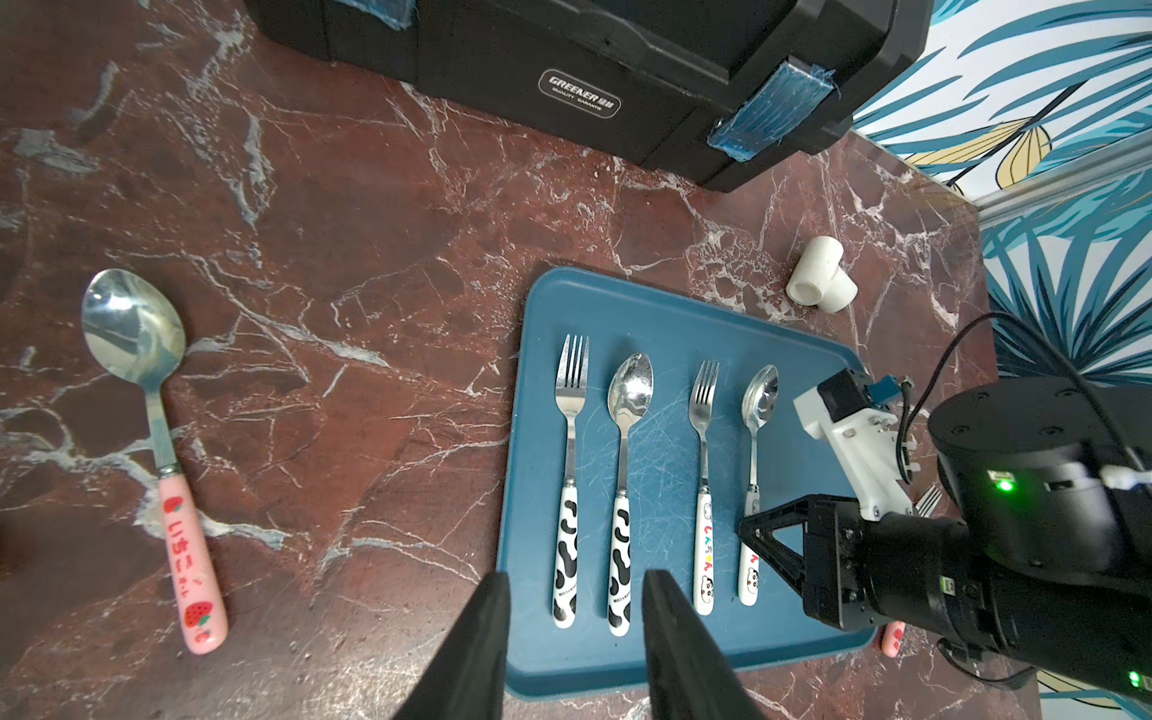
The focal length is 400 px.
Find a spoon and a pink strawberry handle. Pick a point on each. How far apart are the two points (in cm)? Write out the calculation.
Spoon: pixel (134, 331), depth ≈ 19.4 cm
Pink strawberry handle: pixel (194, 576), depth ≈ 19.4 cm
Difference in the image plane ≈ 11.4 cm
Depth difference = 19.4 - 19.4 = 0.0 cm
Distance = √(difference in the image plane² + depth difference²) = √(11.4² + 0.0²) = 11.4 cm
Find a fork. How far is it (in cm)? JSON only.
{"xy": [573, 361], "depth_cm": 29.5}
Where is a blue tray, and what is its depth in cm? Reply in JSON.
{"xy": [633, 318], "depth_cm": 33.0}
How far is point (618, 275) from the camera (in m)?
0.337
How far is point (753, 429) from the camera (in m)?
0.354
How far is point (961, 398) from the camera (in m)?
0.200
